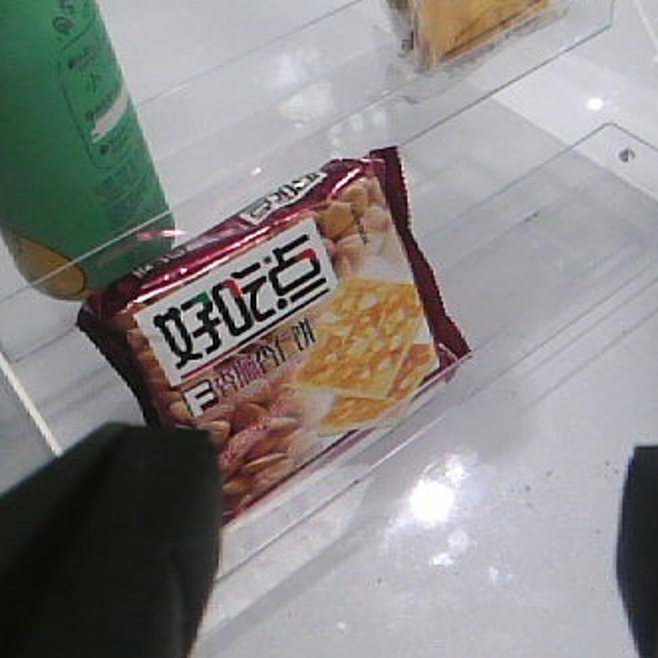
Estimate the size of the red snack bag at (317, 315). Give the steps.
Actual size ≈ 13.6 cm
Endpoints: (145, 415), (422, 256)
Apparent size = sqrt((422 - 145)^2 + (415 - 256)^2) = 319 px
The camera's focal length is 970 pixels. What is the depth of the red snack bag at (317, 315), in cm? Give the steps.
Depth = focal length * actual size / apparent size = 970 * 13.6 / 319 = 41.4 cm
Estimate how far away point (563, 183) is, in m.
0.575
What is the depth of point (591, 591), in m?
0.402
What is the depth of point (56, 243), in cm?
37.3
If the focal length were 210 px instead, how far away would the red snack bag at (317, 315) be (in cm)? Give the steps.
Depth = focal length * actual size / apparent size = 210 * 13.6 / 319 = 9.0 cm
